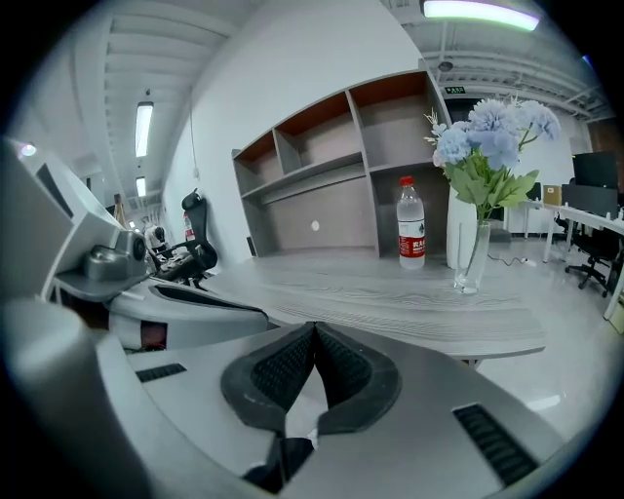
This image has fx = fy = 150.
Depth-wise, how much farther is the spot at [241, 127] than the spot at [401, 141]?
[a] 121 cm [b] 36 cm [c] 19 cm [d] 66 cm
b

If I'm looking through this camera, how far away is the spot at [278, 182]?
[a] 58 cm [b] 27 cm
a

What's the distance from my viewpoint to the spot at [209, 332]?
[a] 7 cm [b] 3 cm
a

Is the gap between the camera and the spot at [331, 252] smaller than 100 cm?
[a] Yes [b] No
a

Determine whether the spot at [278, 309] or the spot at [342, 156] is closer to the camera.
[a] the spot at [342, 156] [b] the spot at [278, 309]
b

